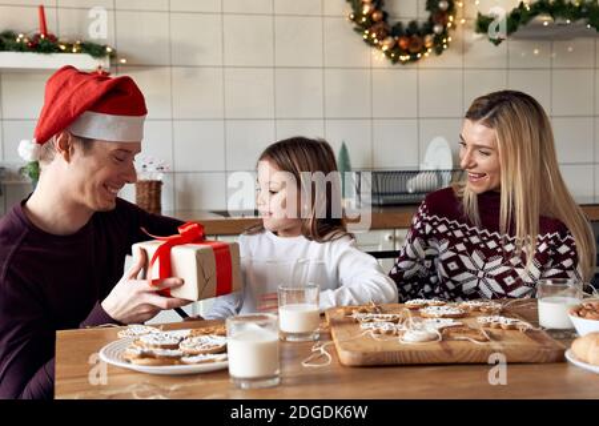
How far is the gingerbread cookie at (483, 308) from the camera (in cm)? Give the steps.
Edges: (458, 306), (502, 307)
True size ≈ 7.7 cm
Size in pixels = √((502 − 458)² + (307 − 306)²) = 44 px
Focal length ≈ 690 px
Depth = focal length × true size ÷ size in pixels = 690 × 7.7 ÷ 44 = 120.8 cm
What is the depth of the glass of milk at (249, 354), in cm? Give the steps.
Edges: (253, 313), (253, 387)
True size ≈ 9.1 cm
Size in pixels = 387 − 313 = 74 px
Depth = focal length × true size ÷ size in pixels = 690 × 9.1 ÷ 74 = 84.9 cm
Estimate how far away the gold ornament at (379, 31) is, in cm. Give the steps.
Edges: (380, 23), (380, 40)
True size ≈ 7.6 cm
Size in pixels = 40 − 23 = 17 px
Depth = focal length × true size ÷ size in pixels = 690 × 7.6 ÷ 17 = 308.5 cm
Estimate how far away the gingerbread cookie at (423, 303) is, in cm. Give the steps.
Edges: (404, 304), (446, 301)
True size ≈ 7.5 cm
Size in pixels = √((446 − 404)² + (304 − 301)²) = 42 px
Depth = focal length × true size ÷ size in pixels = 690 × 7.5 ÷ 42 = 123.2 cm
